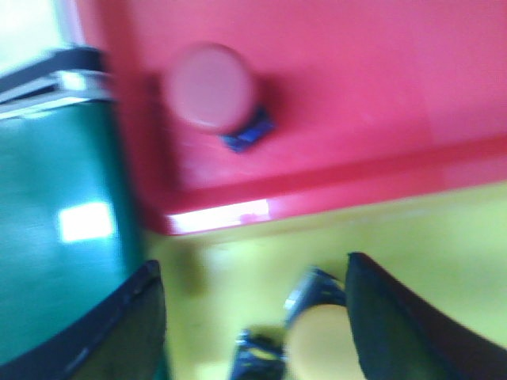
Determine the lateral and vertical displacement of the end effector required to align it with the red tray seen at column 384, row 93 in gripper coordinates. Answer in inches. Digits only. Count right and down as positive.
[2.9, -1.5]
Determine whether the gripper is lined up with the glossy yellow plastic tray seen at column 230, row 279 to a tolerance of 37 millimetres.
No.
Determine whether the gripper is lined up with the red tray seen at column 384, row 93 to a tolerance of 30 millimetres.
No.
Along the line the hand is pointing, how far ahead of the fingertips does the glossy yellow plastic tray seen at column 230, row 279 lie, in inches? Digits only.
4.2
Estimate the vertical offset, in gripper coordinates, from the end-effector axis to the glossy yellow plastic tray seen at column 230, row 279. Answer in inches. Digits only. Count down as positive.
2.8
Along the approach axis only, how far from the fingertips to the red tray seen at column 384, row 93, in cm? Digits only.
13.6
